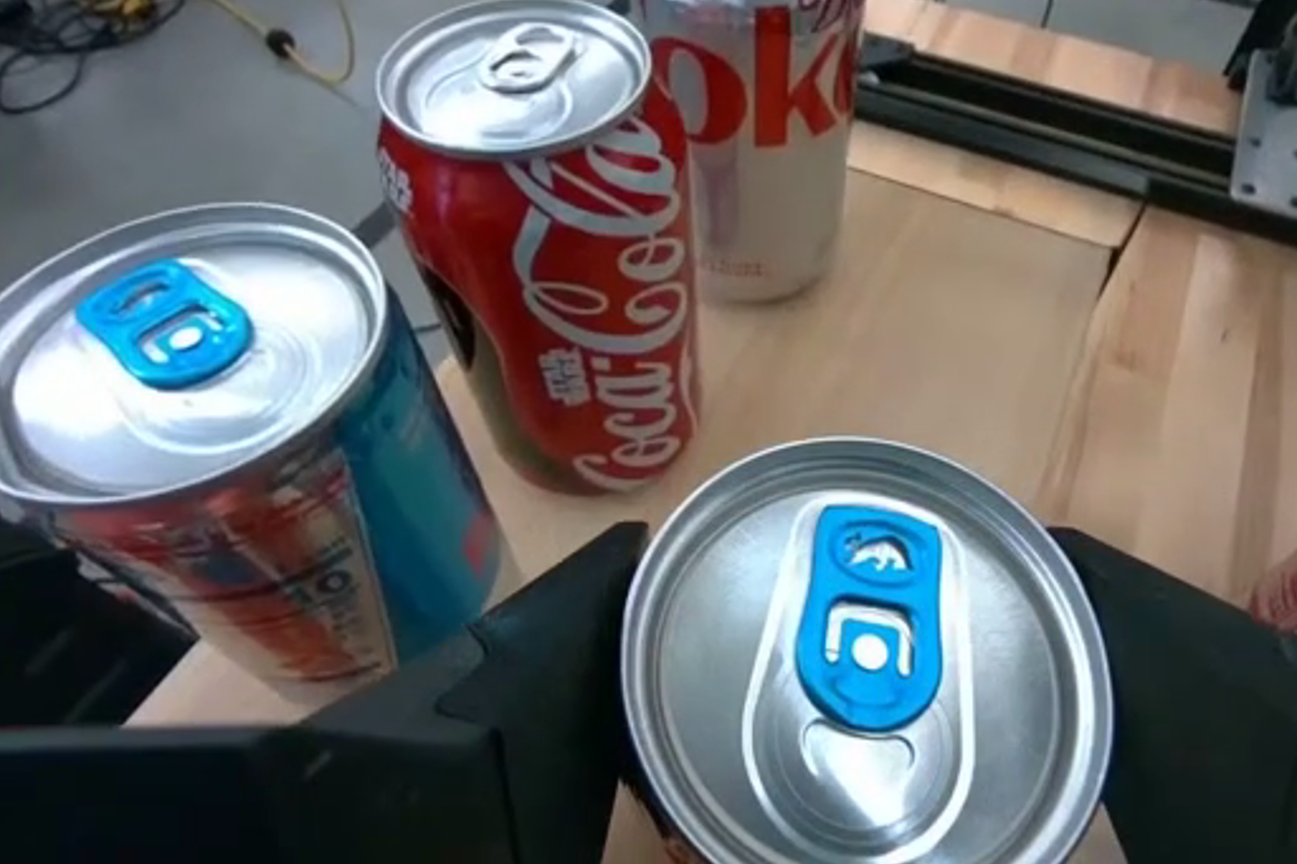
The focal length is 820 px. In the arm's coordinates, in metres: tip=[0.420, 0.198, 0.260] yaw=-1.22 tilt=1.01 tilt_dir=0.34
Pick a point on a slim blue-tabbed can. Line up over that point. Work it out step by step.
Slim blue-tabbed can: at (870, 652)
Where the gripper would land: (847, 561)
Error right in the image ≈ 0.000 m
Error up in the image ≈ -0.020 m
Image right, in the arm's axes = (cos(yaw), sin(yaw)) = (cos(-1.22), sin(-1.22)) = (0.344, -0.939)
Image up, in the arm's axes = (-sin(yaw), cos(yaw)) = (0.939, 0.344)
Move = error right * image right + error up * image up = 0.000 * (0.344, -0.939) + (-0.020) * (0.939, 0.344) = (-0.019, -0.007) m
Target = tip + move = (0.420, 0.198) + (-0.019, -0.007) = (0.401, 0.191) m
Distance to move = sqrt((-0.019)^2 + (-0.007)^2) = 0.02025 m
Lined up before moving (within 0.02 m)? 0.02025 >= 0.02, so no
